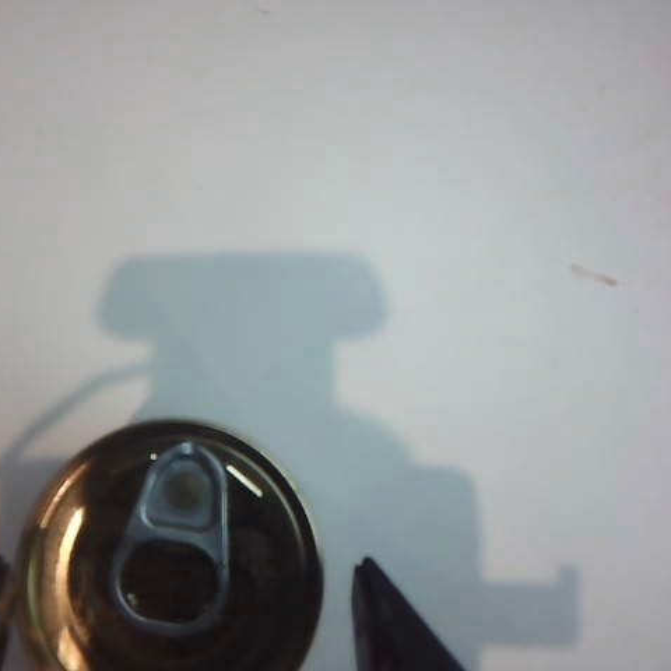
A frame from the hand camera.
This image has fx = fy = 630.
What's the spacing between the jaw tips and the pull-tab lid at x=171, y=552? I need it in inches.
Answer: 0.7 inches
